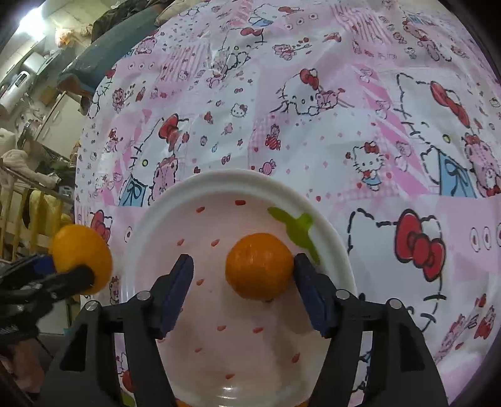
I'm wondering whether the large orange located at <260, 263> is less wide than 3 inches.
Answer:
yes
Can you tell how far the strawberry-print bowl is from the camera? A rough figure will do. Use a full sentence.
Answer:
As far as I can tell, the strawberry-print bowl is 5 inches from the camera.
